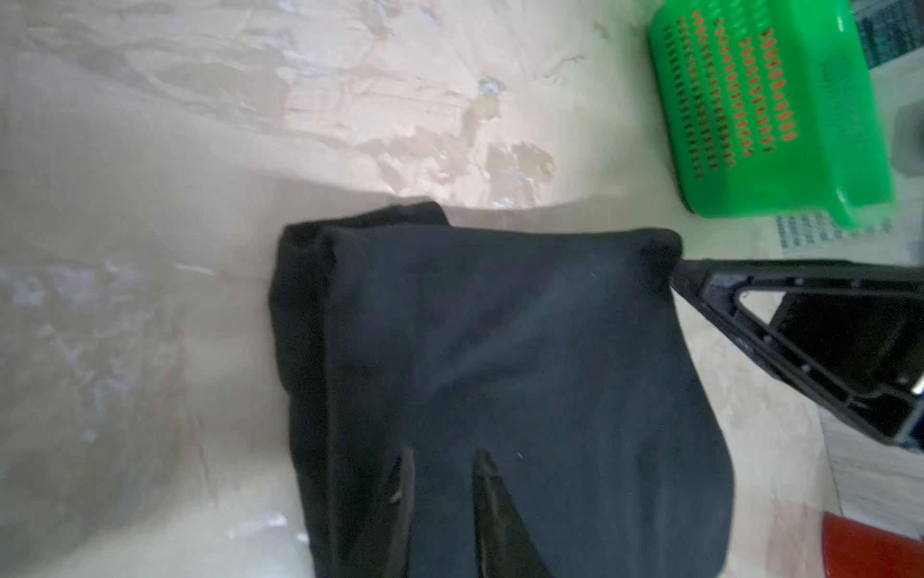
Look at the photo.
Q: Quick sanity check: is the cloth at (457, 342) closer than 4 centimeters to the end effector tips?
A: no
